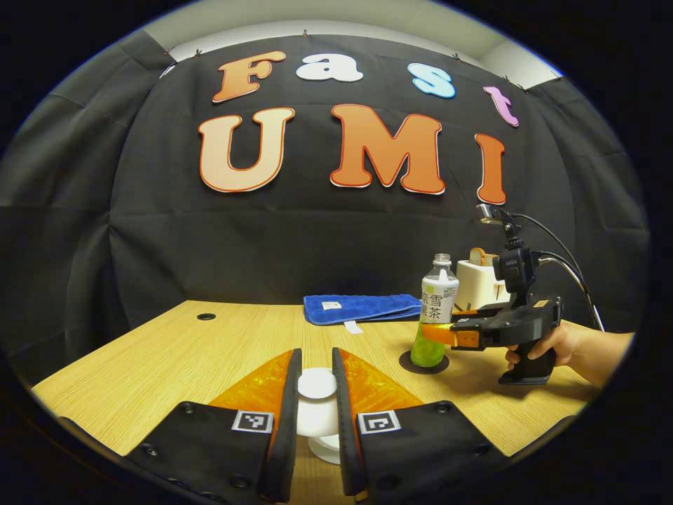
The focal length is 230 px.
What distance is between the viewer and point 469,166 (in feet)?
1.987

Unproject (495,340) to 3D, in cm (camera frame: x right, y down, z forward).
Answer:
(19.6, 11.7, 19.9)

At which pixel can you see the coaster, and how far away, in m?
(409, 364), 0.358 m

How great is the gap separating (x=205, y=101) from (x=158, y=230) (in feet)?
1.858

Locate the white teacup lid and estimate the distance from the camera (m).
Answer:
(316, 384), 0.098 m

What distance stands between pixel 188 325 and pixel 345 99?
0.916 m

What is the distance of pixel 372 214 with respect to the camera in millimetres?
666

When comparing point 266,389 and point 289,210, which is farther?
point 289,210

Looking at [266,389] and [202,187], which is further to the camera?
[202,187]

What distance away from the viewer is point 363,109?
0.587 metres

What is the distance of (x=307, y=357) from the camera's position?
40.2 cm

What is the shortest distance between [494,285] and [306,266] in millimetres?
562

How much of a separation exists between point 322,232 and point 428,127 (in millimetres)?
552

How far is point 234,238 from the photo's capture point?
25.18 inches

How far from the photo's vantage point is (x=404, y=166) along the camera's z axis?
0.635 m

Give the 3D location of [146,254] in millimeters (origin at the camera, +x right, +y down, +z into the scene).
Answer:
(-637, 6, 559)

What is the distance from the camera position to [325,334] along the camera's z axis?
52.1cm

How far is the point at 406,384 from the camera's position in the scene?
0.965ft

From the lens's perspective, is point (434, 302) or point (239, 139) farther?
point (239, 139)
